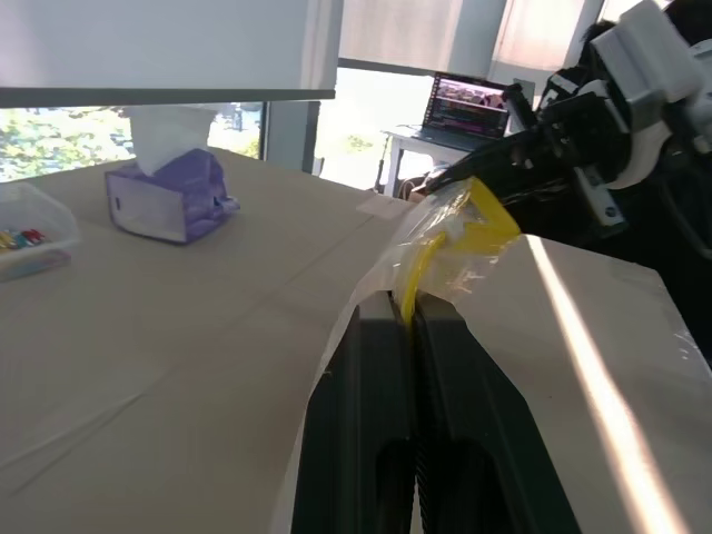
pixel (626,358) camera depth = 378 millimeters.
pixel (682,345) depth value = 414 millimeters.
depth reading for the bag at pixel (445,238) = 110 millimeters.
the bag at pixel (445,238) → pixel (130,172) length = 421 millimeters.
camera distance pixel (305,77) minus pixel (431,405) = 1223 millimeters.
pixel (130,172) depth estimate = 438 millimeters.
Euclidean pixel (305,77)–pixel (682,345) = 1179 millimeters.
